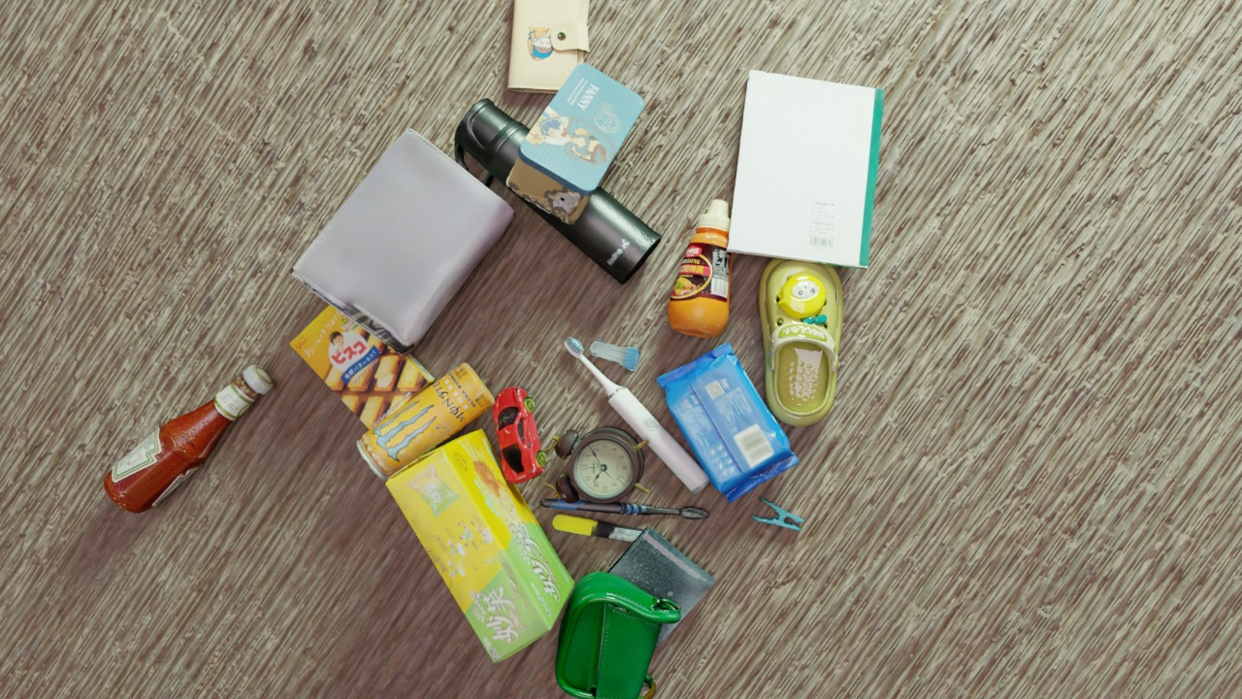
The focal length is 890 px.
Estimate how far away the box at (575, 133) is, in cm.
92.2
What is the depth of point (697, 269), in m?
0.927
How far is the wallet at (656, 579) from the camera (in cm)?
97.9
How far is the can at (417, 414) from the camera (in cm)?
96.3
